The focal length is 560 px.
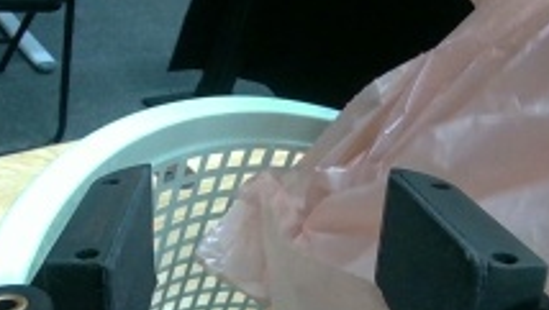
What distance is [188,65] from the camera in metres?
1.772

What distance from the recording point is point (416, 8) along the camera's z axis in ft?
4.489

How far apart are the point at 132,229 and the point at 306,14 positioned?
1.495 meters

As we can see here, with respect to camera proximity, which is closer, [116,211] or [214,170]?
[116,211]

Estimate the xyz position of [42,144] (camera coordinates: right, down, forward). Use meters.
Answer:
(-0.634, -0.029, 1.470)

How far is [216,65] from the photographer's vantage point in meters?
1.695

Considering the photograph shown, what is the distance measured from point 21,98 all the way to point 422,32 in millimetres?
1113

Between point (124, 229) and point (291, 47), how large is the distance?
1539 millimetres

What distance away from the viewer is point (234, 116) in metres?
0.223

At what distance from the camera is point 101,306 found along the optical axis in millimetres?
74

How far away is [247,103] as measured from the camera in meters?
0.230

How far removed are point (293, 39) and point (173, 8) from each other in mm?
1109

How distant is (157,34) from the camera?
2.255 meters

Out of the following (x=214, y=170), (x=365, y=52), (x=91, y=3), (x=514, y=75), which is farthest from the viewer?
(x=91, y=3)

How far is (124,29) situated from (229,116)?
2.094 metres

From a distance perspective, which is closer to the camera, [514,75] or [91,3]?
[514,75]

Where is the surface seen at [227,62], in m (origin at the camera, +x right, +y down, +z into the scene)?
(-0.145, -0.272, 1.669)

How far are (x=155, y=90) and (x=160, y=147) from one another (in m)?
1.753

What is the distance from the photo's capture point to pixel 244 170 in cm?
23.7

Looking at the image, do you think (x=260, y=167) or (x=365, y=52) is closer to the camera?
(x=260, y=167)

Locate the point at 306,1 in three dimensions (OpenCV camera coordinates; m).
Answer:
(0.079, -0.404, 1.518)

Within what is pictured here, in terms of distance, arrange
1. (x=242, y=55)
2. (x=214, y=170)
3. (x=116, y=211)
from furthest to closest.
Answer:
(x=242, y=55)
(x=214, y=170)
(x=116, y=211)

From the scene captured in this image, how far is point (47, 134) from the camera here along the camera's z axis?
1.511 meters
